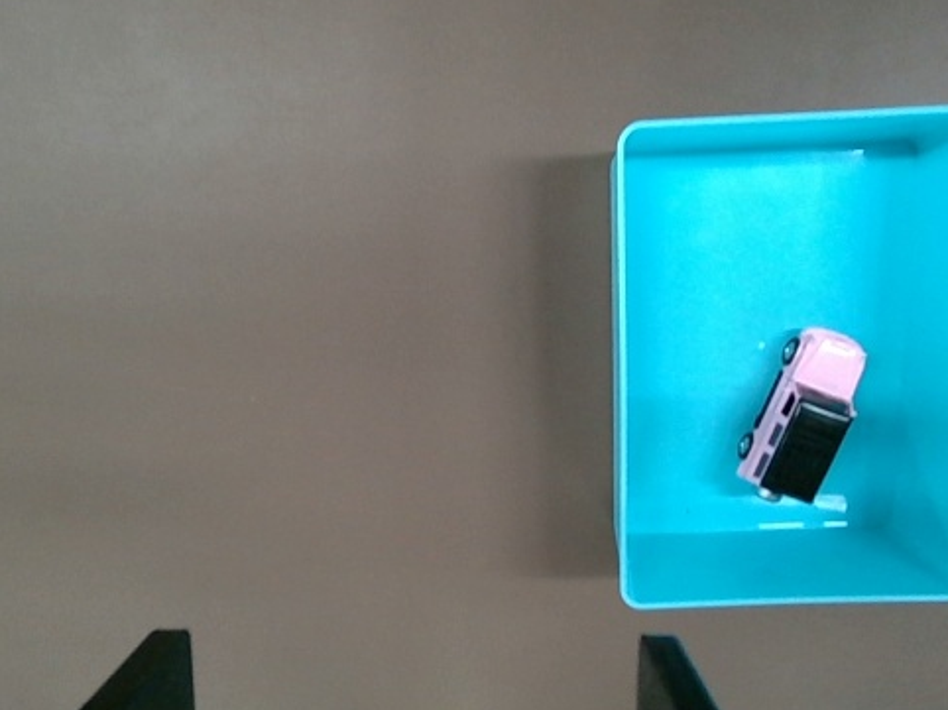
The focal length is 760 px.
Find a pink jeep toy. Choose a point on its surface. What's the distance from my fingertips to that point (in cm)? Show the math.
Where the fingertips would meet: at (422, 651), depth ≈ 16.4 cm
Pink jeep toy: at (789, 449), depth ≈ 54.3 cm
Ahead = object depth - fingertip depth = 54.3 - 16.4 = 37.9 cm
Right of the fingertips ≈ 23.8 cm
Down from the fingertips ≈ -0.6 cm
Straight-line distance = √(ahead² + right² + down²) = √(37.9² + 23.8² + (-0.6)²) = 44.8 cm
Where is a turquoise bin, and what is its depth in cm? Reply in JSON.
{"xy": [864, 223], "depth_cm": 55.3}
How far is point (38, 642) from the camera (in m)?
0.649
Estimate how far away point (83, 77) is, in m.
0.555
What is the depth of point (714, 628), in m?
0.622
